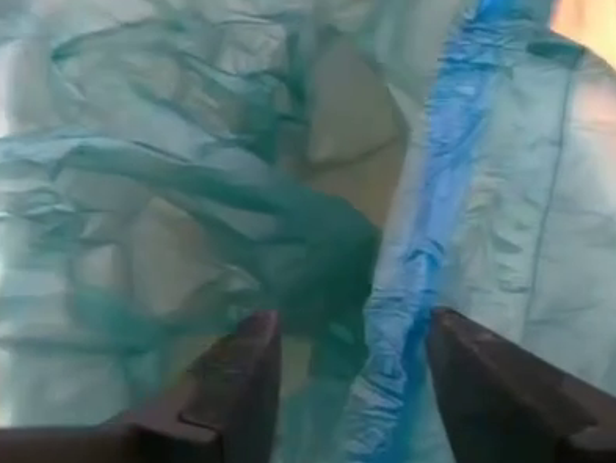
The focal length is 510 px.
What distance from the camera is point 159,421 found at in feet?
0.20

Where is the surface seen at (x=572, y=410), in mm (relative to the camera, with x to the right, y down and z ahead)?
(34, 23, 63)

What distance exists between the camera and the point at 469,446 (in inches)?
3.29

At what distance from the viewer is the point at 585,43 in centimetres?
52.5

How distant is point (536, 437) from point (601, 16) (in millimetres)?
609

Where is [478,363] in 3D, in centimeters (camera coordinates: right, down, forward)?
(2.7, 2.1, 7.9)

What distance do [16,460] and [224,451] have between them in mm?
29

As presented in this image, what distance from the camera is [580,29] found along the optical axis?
533 millimetres

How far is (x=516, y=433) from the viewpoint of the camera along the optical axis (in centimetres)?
6.9

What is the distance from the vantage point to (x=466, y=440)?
85 mm

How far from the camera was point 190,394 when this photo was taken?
6.7cm

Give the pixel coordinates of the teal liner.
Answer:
[171, 226]

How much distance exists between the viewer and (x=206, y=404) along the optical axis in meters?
0.06
